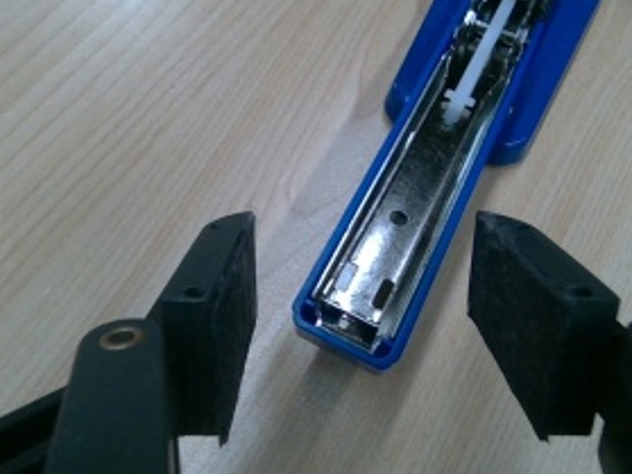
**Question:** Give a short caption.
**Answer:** Open blue stapler between black gripper fingers

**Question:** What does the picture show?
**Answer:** A blue stapler lies opened out on a wooden surface, with two black gripper fingers on either side of its near end.

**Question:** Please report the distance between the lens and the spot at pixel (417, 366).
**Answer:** I'd say 13.7 cm.

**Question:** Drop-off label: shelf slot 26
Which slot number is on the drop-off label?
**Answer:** The label gives slot 26.

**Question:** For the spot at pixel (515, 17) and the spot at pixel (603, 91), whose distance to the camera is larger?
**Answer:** the spot at pixel (603, 91)

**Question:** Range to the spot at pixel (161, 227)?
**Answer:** Looks like 15.4 cm.

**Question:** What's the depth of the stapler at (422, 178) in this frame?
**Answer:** Roughly 12.2 cm.

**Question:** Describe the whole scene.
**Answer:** A blue stapler with a shiny metal inside and a white plastic part lies open on a light wood-grain surface. It stretches from the top of the picture toward the middle. Two black gripper fingers reach in from the lower left and lower right, one on each side of it.

